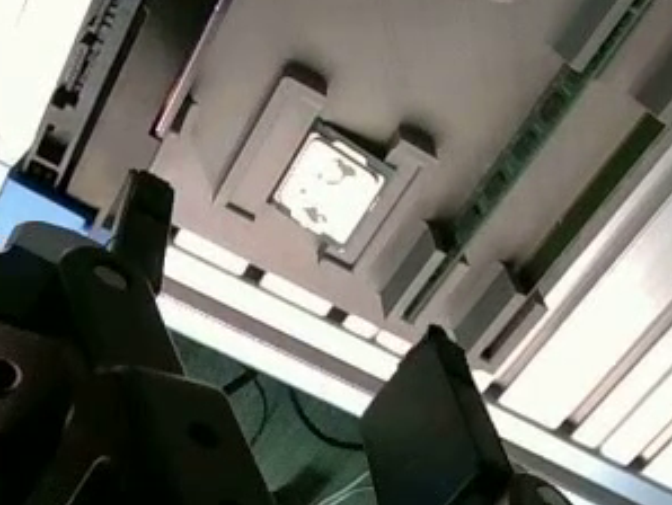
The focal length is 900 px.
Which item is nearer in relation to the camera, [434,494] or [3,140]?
[434,494]

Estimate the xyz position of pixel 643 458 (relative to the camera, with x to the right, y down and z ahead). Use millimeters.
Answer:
(142, 97, 426)

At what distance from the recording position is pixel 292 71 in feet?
1.079

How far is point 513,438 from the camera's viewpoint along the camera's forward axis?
417 mm

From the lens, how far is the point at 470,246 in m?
0.362

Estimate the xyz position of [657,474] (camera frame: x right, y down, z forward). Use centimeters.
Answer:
(14.8, 10.4, 42.6)

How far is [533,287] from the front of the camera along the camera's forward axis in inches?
14.03

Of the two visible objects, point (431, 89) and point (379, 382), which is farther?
point (379, 382)

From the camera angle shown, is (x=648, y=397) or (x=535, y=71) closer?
(x=535, y=71)

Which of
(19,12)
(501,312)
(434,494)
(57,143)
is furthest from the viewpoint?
(501,312)

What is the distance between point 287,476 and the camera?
4.861 ft

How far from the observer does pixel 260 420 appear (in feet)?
4.680

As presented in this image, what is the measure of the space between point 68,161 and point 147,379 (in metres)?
0.106

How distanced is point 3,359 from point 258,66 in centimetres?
23.9

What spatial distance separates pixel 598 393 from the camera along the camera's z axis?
407 mm

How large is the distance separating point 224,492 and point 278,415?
1.371m

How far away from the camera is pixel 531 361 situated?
398 millimetres

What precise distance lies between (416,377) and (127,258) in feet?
0.183

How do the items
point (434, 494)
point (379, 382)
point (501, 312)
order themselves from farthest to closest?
1. point (379, 382)
2. point (501, 312)
3. point (434, 494)

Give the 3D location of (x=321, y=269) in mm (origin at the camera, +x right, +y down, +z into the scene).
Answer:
(-7, 8, 364)

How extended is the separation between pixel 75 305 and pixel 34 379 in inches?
0.42

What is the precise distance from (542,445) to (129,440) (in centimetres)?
36.0

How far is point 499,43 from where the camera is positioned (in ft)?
1.084
